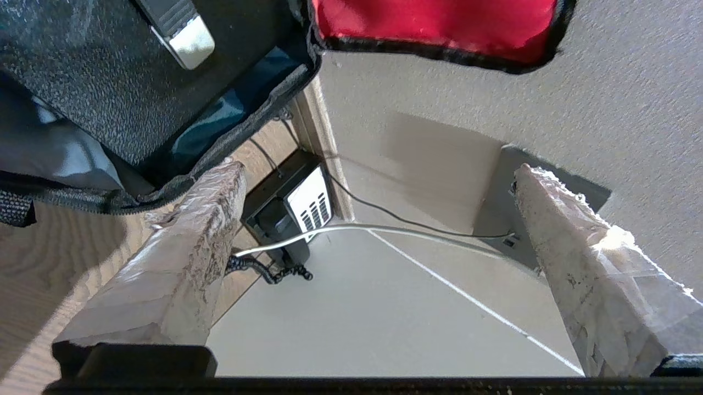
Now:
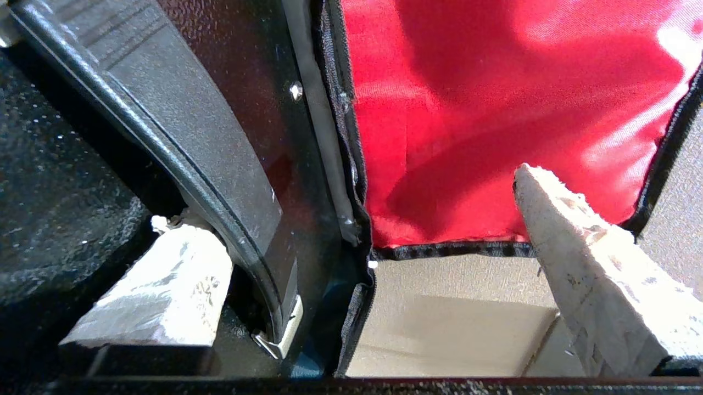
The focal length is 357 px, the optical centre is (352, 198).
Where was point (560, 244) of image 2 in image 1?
on the gripper
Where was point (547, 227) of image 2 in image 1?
on the gripper
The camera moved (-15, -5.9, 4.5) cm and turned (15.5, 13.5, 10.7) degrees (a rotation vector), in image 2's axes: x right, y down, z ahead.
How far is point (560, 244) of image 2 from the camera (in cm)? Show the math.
Same point in image 1: it moves with the camera, so can't triangulate
Estimated depth ≈ 9.1 cm
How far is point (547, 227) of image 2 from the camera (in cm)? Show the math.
Same point in image 1: it moves with the camera, so can't triangulate
Estimated depth ≈ 9.8 cm
